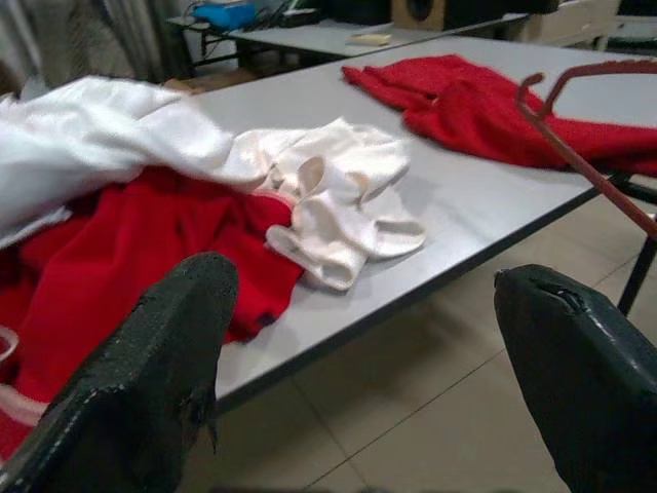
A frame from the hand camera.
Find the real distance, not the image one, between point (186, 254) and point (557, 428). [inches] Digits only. 9.5
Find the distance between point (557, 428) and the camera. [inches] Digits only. 2.9
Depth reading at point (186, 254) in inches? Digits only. 10.8
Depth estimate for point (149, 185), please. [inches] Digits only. 10.9
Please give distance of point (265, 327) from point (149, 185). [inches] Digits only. 4.8
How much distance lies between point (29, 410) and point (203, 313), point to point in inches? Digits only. 6.7
